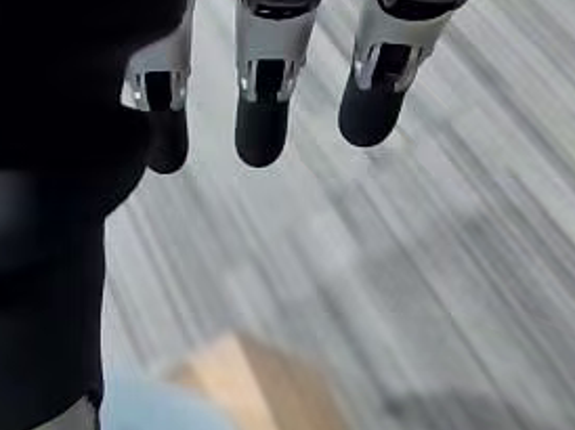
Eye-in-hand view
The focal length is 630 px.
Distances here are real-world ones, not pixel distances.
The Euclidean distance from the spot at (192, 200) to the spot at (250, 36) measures 588 mm.
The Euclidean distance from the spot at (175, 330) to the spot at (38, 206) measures 661 mm.
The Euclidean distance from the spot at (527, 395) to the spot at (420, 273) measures 137 mm.
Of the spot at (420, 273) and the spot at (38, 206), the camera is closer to the spot at (38, 206).
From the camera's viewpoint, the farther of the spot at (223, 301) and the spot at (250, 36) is the spot at (223, 301).
